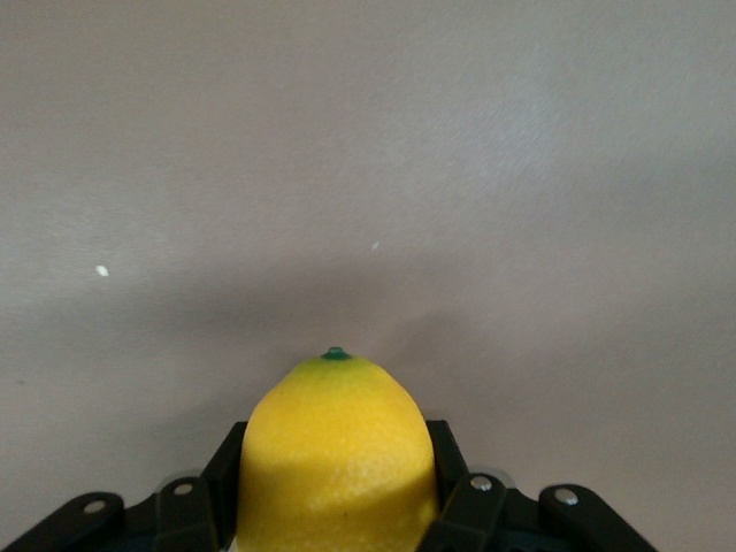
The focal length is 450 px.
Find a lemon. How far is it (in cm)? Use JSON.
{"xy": [338, 457], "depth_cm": 11.7}
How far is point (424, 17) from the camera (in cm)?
17.3
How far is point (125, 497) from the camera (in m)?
0.197
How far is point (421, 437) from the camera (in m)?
0.131
